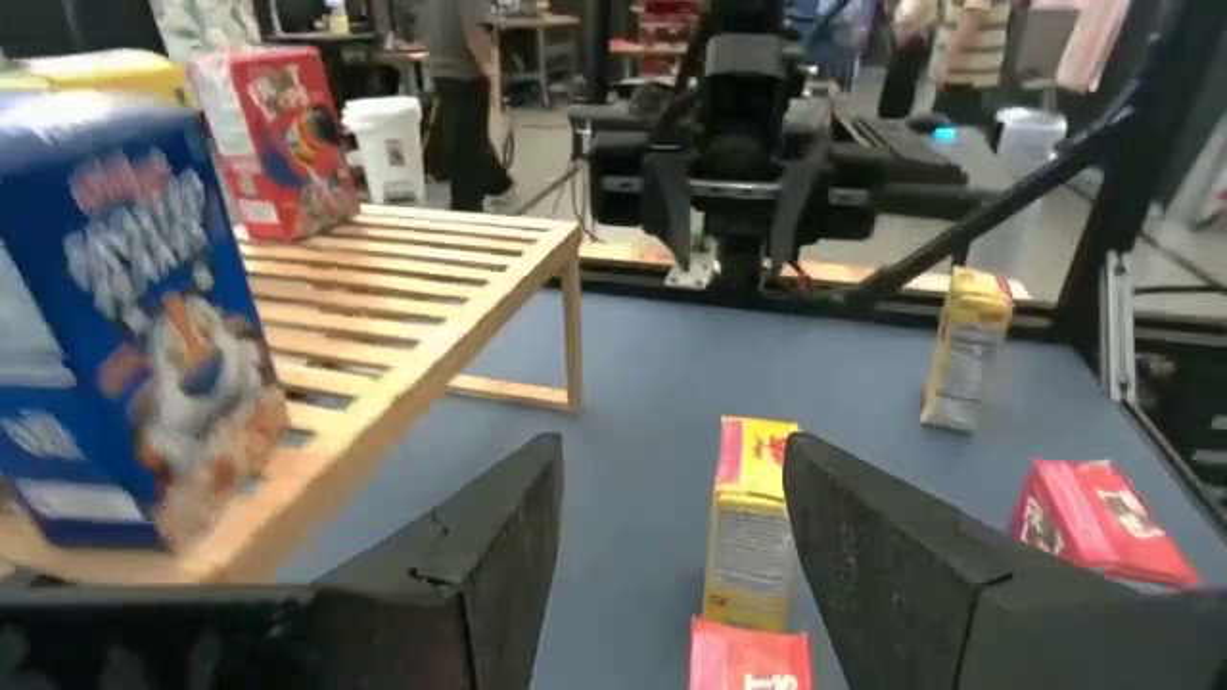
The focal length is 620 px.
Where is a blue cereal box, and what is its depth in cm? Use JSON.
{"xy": [142, 401], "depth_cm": 17.2}
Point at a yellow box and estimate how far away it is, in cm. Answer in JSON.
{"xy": [978, 309], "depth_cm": 47.0}
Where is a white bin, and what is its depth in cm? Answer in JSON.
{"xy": [380, 121], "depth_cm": 359.1}
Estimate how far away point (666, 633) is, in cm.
35.6
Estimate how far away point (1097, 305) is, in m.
0.62
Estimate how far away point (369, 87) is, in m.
4.35
